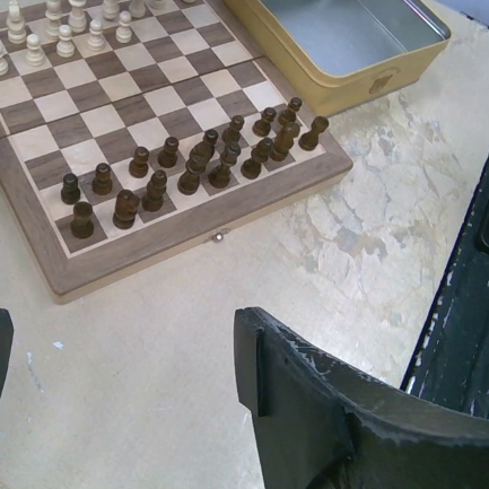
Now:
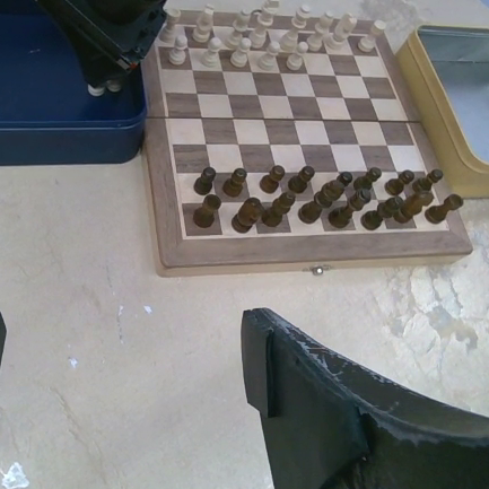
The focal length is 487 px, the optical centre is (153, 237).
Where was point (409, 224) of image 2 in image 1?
[287, 159]
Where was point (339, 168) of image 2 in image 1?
[203, 128]
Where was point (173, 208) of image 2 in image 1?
[47, 229]
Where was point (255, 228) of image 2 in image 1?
[140, 219]
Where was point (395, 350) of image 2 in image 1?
[317, 287]
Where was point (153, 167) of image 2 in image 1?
[11, 193]
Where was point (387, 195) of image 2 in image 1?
[258, 139]
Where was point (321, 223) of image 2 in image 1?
[203, 189]
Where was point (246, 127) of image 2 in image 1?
[96, 117]
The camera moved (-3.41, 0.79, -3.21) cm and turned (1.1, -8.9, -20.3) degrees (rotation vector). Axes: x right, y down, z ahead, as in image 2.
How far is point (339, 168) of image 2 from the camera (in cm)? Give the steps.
In image 1: (203, 128)
Lens distortion: small
Corrected for the turn = (203, 128) rotated by (-1.1, 8.9, 20.3) degrees = (314, 172)
Shift in x = 314 - 339 = -25 px
Pixels from centre = 314 - 153 = 161 px
Depth = (focal length · move right - pixels from centre · move ahead) / shift = (487 · (-3.41) - 161 · (-3.21)) / (-25) = (-1660.67 - (-516.81)) / (-25) = -1143.86 / (-25) = 45.8 cm
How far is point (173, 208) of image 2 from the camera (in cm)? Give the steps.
In image 1: (47, 229)
Lens distortion: small
Corrected for the turn = (47, 229) rotated by (-1.1, 8.9, 20.3) degrees = (130, 216)
Shift in x = 130 - 173 = -43 px
Pixels from centre = 130 - 153 = -23 px
Depth = (focal length · move right - pixels from centre · move ahead) / shift = (487 · (-3.41) - (-23) · (-3.21)) / (-43) = (-1660.67 - 73.83) / (-43) = -1734.5 / (-43) = 40.3 cm
